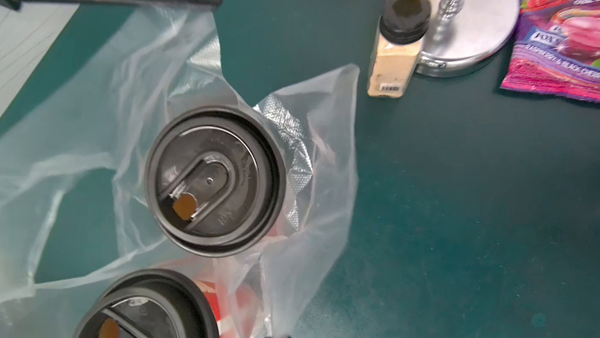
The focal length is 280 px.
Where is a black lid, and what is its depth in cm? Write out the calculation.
Pixel: (405, 15)
Edges: (383, 12), (428, 23)
Size in pixels = sqrt((428 - 383)^2 + (23 - 12)^2) = 46 px
True size ≈ 4.0 cm
Distance = focal length * true size / size in pixels = 280 * 4.0 / 46 = 24.3 cm
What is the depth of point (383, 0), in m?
0.38
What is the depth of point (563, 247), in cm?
28.8
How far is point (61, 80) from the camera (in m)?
0.46
